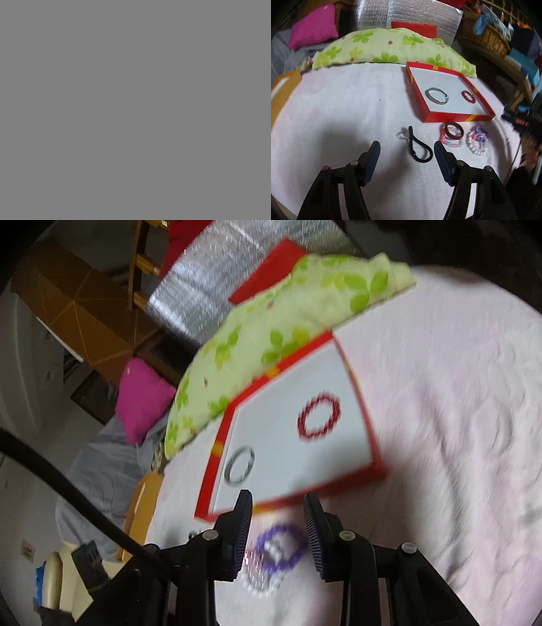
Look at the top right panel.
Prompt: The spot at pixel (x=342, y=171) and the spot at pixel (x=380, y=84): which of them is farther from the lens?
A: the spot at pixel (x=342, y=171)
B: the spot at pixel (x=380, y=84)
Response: B

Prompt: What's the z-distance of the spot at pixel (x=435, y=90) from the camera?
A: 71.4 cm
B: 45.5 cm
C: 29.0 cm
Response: C

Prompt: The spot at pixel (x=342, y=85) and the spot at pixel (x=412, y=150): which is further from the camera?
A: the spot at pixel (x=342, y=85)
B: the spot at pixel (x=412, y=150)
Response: A

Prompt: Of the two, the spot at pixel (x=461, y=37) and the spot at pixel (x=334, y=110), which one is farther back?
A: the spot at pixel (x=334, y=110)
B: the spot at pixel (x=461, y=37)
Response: B

